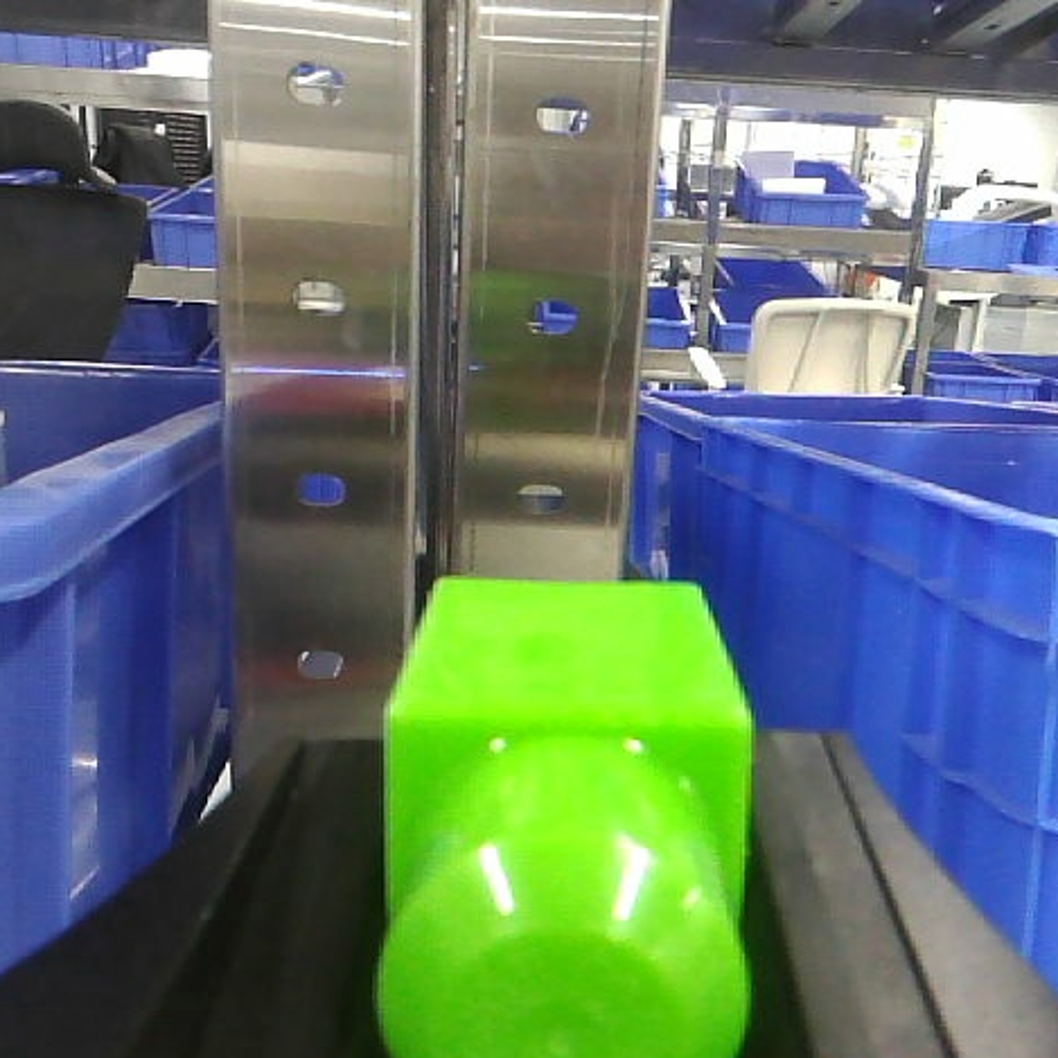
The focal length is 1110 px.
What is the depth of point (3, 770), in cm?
22.2
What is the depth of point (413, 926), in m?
0.080
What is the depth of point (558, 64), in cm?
25.9
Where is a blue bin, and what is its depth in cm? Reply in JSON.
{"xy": [34, 626], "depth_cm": 22.2}
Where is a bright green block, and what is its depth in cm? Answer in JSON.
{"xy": [571, 734], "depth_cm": 8.9}
